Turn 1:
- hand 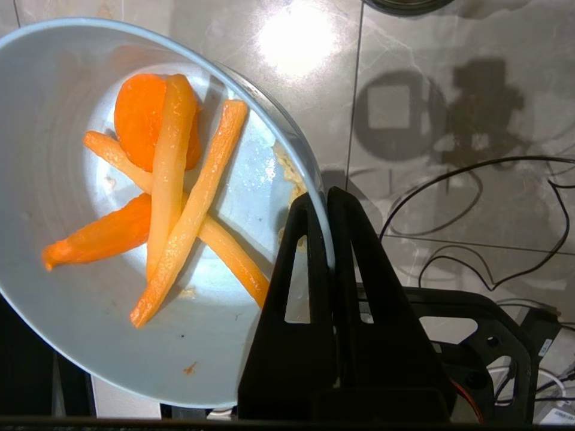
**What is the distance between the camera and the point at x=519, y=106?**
23.4 inches.

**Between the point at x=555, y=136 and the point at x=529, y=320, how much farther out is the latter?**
4.3 inches.

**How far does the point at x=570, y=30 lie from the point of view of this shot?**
21.5 inches.

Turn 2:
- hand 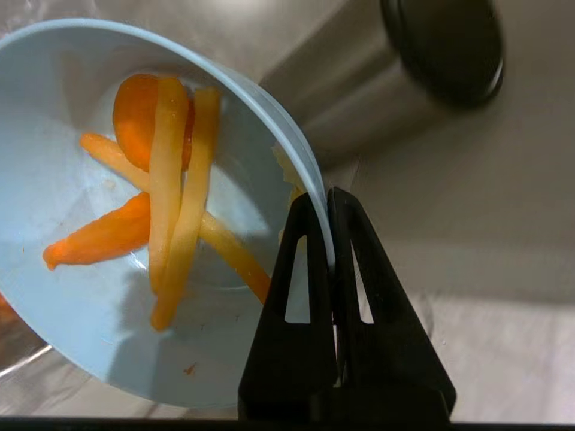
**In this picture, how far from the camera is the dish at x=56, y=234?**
6.3 inches.

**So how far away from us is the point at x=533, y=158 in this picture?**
16.0 inches.

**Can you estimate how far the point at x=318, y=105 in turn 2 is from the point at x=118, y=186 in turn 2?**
16.9 inches.

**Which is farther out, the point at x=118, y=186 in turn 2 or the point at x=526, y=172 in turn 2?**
The point at x=526, y=172 in turn 2.

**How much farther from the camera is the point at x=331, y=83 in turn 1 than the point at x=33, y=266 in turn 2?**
19.0 inches.

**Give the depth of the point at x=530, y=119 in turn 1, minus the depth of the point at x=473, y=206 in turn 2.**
5.7 inches.

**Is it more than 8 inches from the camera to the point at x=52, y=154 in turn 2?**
No.

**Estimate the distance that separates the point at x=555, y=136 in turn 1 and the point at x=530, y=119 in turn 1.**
1.9 inches.

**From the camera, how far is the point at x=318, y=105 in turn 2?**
22.0 inches.

